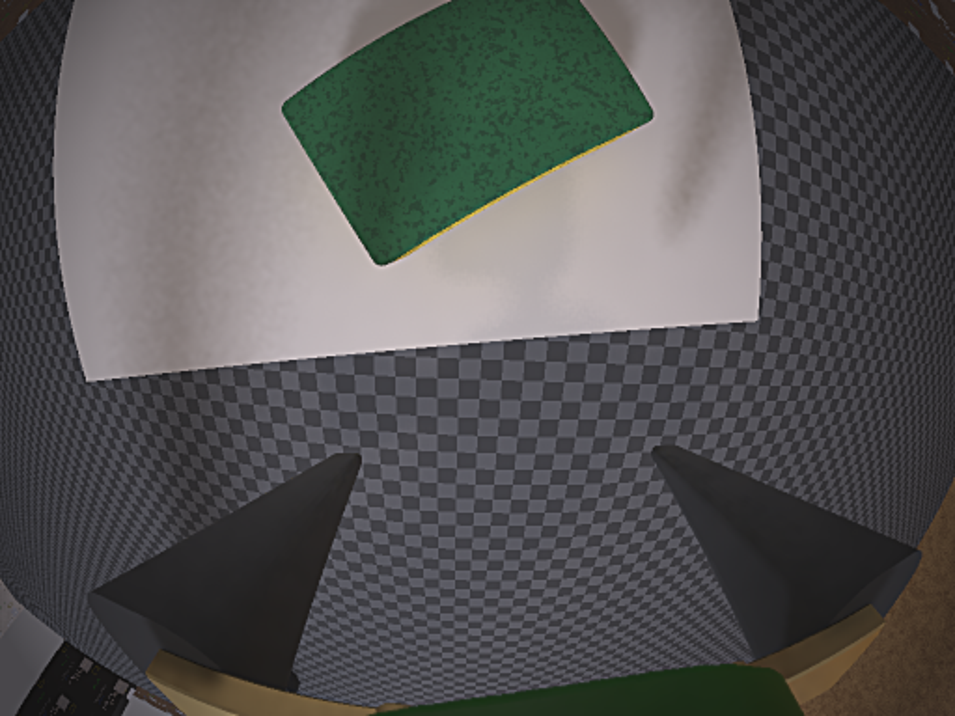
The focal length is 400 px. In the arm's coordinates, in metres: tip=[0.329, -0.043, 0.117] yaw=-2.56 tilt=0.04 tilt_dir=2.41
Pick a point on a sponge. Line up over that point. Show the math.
Sponge: pixel (461, 114)
Where the gripper would land: (499, 391)
Offset right in the image ≈ -0.013 m
Offset up in the image ≈ 0.097 m
Image right, in the arm's axes = (cos(yaw), sin(yaw)) = (cos(-2.56), sin(-2.56)) = (-0.836, -0.549)
Image up, in the arm's axes = (-sin(yaw), cos(yaw)) = (0.549, -0.836)
Move = offset right × image right + offset up × image up = -0.013 × (-0.836, -0.549) + 0.097 × (0.549, -0.836) = (0.064, -0.074) m
Target = tip + move = (0.329, -0.043) + (0.064, -0.074) = (0.393, -0.117) m
Length of the move = √(0.064² + (-0.074)²) = 0.098 m
Lined up before the move (within 0.02 m)? 0.098 ≥ 0.02, so no
